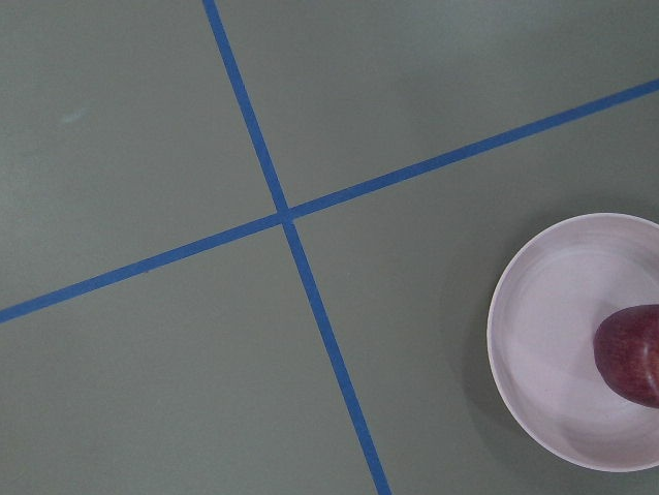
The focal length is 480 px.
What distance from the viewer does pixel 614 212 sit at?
410mm

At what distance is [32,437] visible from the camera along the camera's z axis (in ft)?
1.259

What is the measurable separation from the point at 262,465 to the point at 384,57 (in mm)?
359

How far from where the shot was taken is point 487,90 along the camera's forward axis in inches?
16.54

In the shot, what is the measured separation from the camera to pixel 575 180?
1.353 feet

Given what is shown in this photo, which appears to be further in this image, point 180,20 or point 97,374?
point 180,20

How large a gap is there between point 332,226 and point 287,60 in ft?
0.499

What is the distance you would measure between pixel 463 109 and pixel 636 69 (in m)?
0.161

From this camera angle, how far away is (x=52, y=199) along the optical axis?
0.404 m

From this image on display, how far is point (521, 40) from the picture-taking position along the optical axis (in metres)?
0.426

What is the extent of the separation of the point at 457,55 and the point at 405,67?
4.7cm

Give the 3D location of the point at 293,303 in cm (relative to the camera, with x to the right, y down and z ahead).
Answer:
(-3.0, 4.6, 39.8)

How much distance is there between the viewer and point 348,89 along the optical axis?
419 mm

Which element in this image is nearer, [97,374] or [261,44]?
[97,374]

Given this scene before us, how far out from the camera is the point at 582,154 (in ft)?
1.361

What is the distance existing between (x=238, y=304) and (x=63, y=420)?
167mm

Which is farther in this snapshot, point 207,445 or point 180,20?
point 180,20

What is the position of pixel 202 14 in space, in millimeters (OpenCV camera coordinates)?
(-112, -205, 424)

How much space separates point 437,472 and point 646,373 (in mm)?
172

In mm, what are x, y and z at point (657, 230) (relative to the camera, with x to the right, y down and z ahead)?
(262, -13, 382)

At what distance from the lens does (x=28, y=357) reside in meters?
0.391
